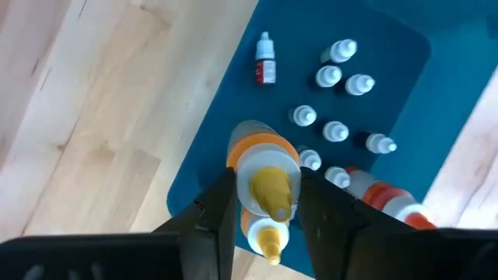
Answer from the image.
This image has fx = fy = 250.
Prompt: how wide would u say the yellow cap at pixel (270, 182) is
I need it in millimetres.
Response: Roughly 15 millimetres

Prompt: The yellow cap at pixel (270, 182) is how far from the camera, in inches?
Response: Roughly 3.7 inches

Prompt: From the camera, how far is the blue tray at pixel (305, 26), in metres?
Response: Roughly 0.241 metres

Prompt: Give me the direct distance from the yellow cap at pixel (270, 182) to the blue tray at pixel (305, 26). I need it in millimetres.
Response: Roughly 197 millimetres

